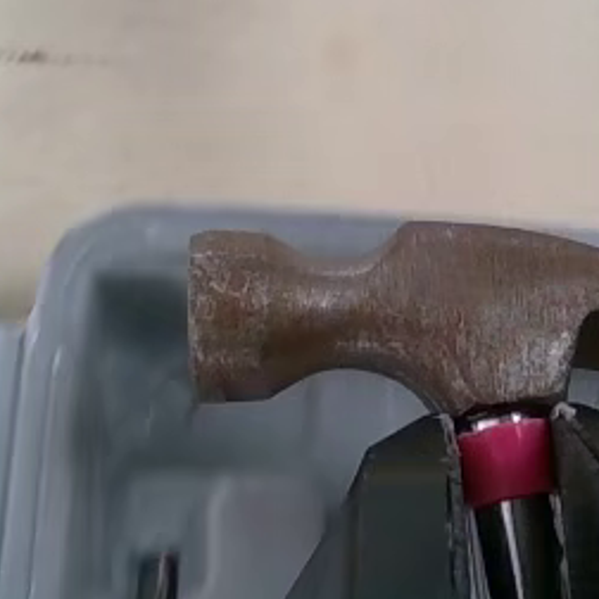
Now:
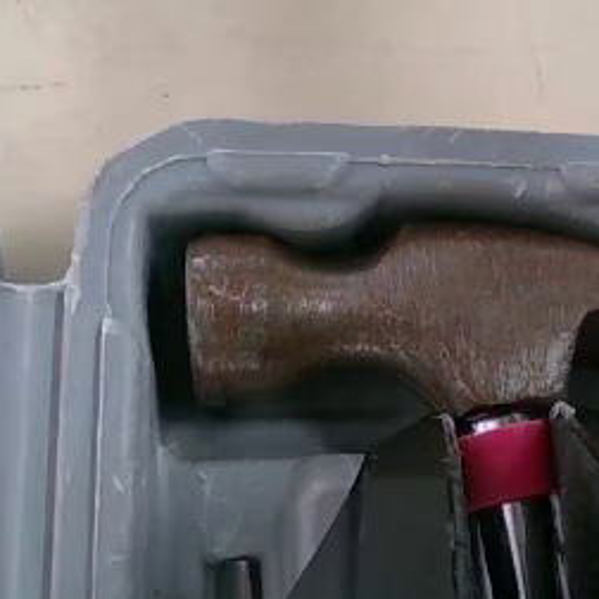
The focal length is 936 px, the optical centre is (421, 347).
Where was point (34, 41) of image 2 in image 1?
[15, 146]
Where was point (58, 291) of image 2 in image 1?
[20, 337]
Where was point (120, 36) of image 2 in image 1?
[85, 143]
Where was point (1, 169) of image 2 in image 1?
out of view
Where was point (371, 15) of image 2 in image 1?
[293, 129]
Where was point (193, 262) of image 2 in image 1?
moved
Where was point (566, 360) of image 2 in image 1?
on the gripper
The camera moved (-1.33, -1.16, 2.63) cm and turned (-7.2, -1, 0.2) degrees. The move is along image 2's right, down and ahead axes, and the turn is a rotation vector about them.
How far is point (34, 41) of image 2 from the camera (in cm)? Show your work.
Same point in image 1: (15, 146)
Lens distortion: small
Corrected for the turn = (15, 146) rotated by (7.2, 1, -0.2) degrees = (19, 22)
Parallax in y = 22 - 41 = -19 px
Pixels from centre = 22 - 347 = -325 px
Depth = (focal length · move down - pixels from centre · move ahead) / parallax = (936 · (-1.16) - (-325) · 2.63) / (-19) = (-1085.76 - (-854.75)) / (-19) = -231.01 / (-19) = 12.2 cm
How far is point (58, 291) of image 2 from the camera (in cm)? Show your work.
Same point in image 1: (20, 337)
Lens distortion: small
Corrected for the turn = (20, 337) rotated by (7.2, 1, -0.2) degrees = (35, 220)
Parallax in y = 220 - 291 = -71 px
Pixels from centre = 220 - 347 = -127 px
Depth = (focal length · move down - pixels from centre · move ahead) / parallax = (936 · (-1.16) - (-127) · 2.63) / (-71) = (-1085.76 - (-334.01)) / (-71) = -751.75 / (-71) = 10.6 cm
